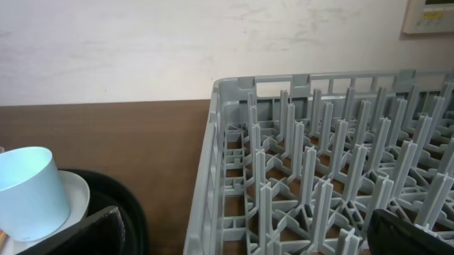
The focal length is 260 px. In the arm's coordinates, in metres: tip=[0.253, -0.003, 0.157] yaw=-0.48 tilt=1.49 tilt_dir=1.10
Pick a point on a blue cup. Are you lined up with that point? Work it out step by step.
Blue cup: at (30, 201)
Spot straight below the gripper: below the picture
Gap right in the picture ≈ -0.219 m
Gap up in the picture ≈ 0.117 m
Picture right, in the arm's axes = (cos(yaw), sin(yaw)) = (cos(-0.48), sin(-0.48)) = (0.887, -0.462)
Picture up, in the arm's axes = (-sin(yaw), cos(yaw)) = (0.462, 0.887)
Move = gap right × picture right + gap up × picture up = -0.219 × (0.887, -0.462) + 0.117 × (0.462, 0.887) = (-0.140, 0.205) m
New position = tip + move = (0.253, -0.003) + (-0.140, 0.205) = (0.113, 0.202) m
Distance to move = √((-0.140)² + 0.205²) = 0.248 m
Lined up (within 0.02 m)? 0.248 ≥ 0.02, so no
